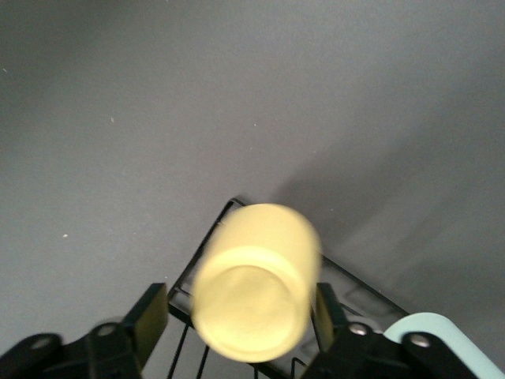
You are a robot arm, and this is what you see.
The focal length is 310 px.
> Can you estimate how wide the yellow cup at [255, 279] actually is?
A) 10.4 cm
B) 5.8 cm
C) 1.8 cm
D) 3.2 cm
B
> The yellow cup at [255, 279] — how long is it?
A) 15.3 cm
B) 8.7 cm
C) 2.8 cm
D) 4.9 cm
B
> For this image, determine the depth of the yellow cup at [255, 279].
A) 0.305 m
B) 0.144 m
B
